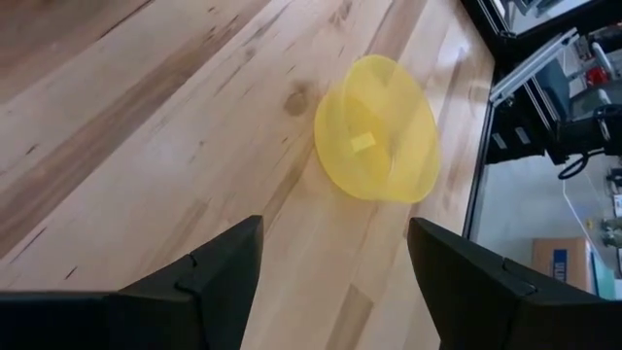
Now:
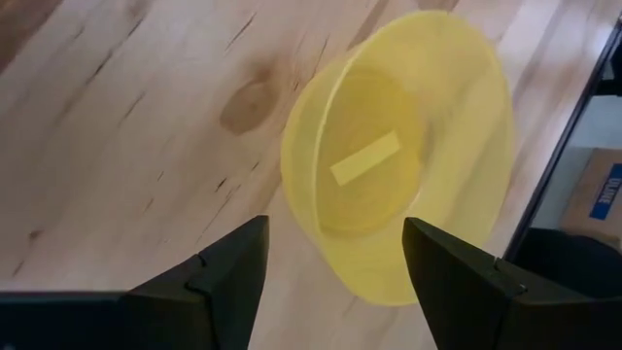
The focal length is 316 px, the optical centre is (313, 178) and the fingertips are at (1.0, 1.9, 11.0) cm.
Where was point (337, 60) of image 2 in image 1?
[337, 86]
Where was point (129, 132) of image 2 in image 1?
[243, 105]
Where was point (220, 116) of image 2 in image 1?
[283, 105]
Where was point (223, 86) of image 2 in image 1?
[284, 92]
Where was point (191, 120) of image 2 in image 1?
[271, 105]
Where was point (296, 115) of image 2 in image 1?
[321, 111]
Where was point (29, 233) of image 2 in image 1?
[199, 141]
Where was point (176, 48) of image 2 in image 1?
[265, 71]
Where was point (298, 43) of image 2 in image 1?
[318, 79]
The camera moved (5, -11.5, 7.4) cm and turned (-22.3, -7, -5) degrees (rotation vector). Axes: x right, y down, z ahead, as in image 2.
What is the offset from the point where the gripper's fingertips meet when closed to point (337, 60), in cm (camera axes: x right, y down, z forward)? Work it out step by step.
Same point in image 1: (337, 86)
Lens distortion: small
Corrected for the turn = (337, 86) rotated by (22.3, 7, 5) degrees = (403, -72)
Disparity in y = -72 - 60 = -132 px
Pixels from centre = -72 - 178 = -250 px
Depth = (focal length * move down - pixels from centre * move ahead) / disparity = (316 * (-11.5) - (-250) * 7.4) / (-132) = (-3634 - (-1850)) / (-132) = -1784 / (-132) = 13.5 cm
Right of the camera = (x - centre x) * depth / focal length = (337 - 313) * 13.5 / 316 = 1.0 cm
Down from the camera = (y - centre y) * depth / focal length = (60 - 178) * 13.5 / 316 = -5.0 cm
Offset = (right, down, depth) - fingertips = (1.0, -5.0, 13.5) - (1.0, 1.9, 11.0) = (0.0, -6.9, 2.5) cm
Would the fingertips close on that exact spot? no
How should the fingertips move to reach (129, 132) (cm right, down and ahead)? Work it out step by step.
Same point in image 1: (243, 105)
Lens distortion: small
Corrected for the turn = (243, 105) rotated by (22.3, 7, 5) degrees = (287, -48)
Disparity in y = -48 - 132 = -180 px
Pixels from centre = -48 - 178 = -226 px
Depth = (focal length * move down - pixels from centre * move ahead) / disparity = (316 * (-11.5) - (-226) * 7.4) / (-180) = (-3634 - (-1672.4)) / (-180) = -1961.6 / (-180) = 10.9 cm
Right of the camera = (x - centre x) * depth / focal length = (129 - 313) * 10.9 / 316 = -6.3 cm
Down from the camera = (y - centre y) * depth / focal length = (132 - 178) * 10.9 / 316 = -1.6 cm
Offset = (right, down, depth) - fingertips = (-6.3, -1.6, 10.9) - (1.0, 1.9, 11.0) = (-7.3, -3.5, -0.1) cm
Would the fingertips close on that exact spot? no
